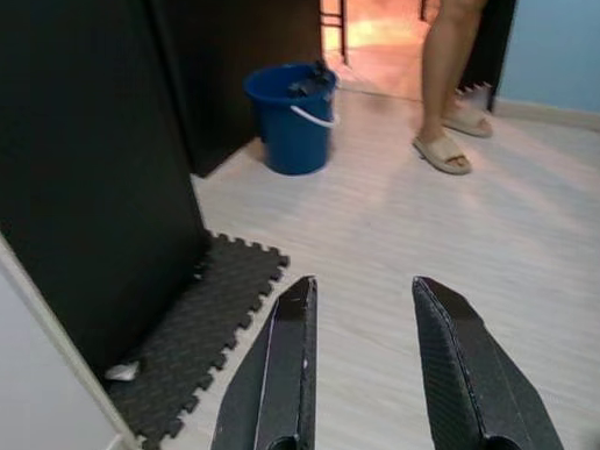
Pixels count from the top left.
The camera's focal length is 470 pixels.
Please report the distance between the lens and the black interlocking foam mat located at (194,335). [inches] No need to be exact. The black interlocking foam mat located at (194,335) has a depth from the camera of 43 in.
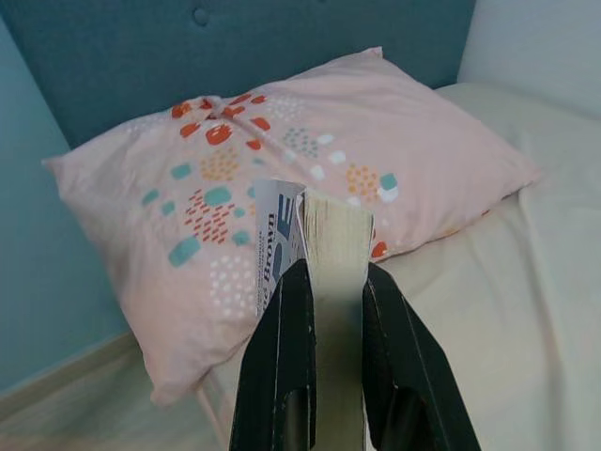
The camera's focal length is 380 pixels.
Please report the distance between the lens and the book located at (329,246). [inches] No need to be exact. The book located at (329,246) has a depth from the camera of 4 in.
